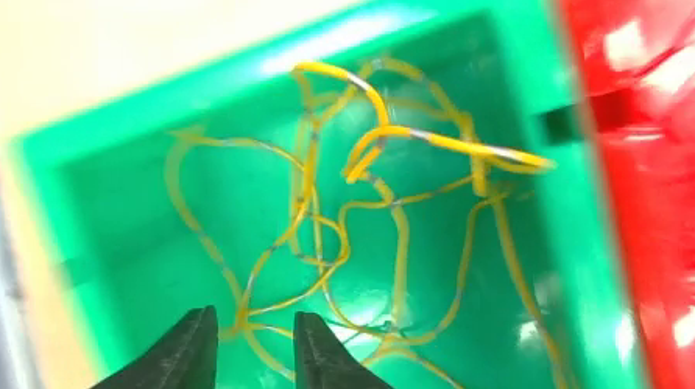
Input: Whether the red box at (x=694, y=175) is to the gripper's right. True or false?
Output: true
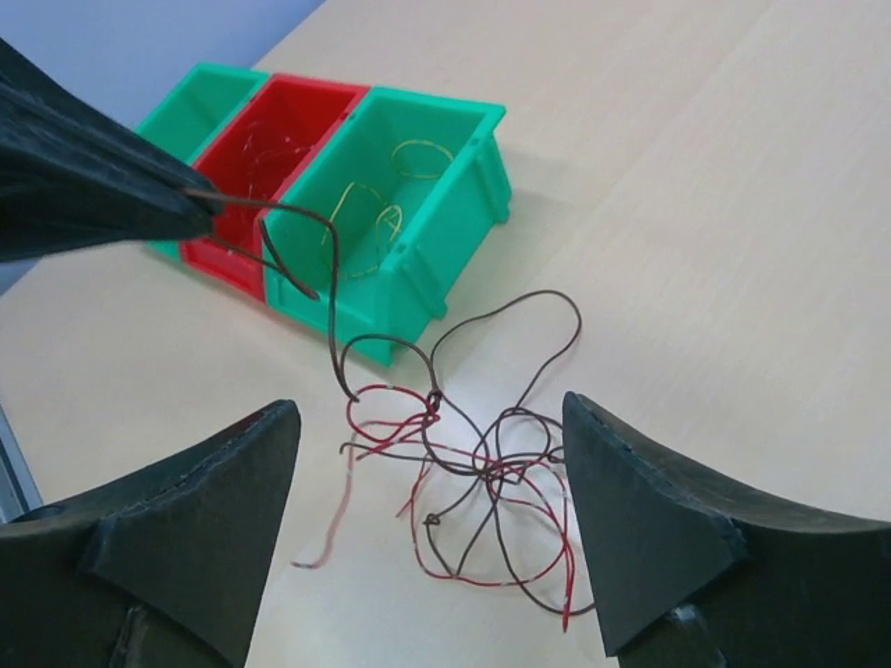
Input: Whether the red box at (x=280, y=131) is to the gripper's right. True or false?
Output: false
